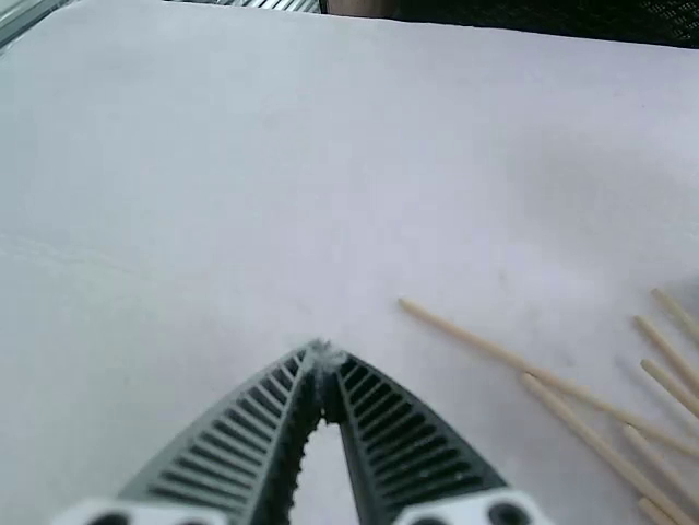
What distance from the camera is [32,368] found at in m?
0.23

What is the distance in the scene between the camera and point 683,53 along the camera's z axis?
334 millimetres

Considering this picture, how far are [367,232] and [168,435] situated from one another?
0.14m

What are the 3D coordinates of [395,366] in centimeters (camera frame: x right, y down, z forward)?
(2.5, 4.8, 21.9)

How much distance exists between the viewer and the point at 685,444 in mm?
193

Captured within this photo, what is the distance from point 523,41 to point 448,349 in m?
0.25

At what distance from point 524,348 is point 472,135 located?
139 millimetres

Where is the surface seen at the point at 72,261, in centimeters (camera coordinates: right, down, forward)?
(-14.2, 0.3, 26.5)

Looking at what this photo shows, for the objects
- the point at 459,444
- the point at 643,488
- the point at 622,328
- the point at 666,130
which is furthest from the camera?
the point at 666,130

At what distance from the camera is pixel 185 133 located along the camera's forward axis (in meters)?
0.32

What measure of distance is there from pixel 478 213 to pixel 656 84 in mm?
162

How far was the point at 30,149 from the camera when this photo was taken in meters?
0.32

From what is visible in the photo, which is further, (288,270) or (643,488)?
(288,270)

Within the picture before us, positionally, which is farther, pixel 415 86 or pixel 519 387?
pixel 415 86

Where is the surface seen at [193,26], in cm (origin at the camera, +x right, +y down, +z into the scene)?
(-11.6, -18.3, 39.7)

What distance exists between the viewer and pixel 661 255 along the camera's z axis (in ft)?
0.80

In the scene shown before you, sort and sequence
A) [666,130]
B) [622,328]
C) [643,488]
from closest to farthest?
[643,488], [622,328], [666,130]

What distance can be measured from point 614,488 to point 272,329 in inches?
5.98

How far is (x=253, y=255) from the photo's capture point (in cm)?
25.9

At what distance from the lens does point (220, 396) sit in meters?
0.22

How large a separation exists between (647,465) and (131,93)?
14.30 inches

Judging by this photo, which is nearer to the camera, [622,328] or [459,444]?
[459,444]

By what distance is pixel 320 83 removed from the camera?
1.122ft
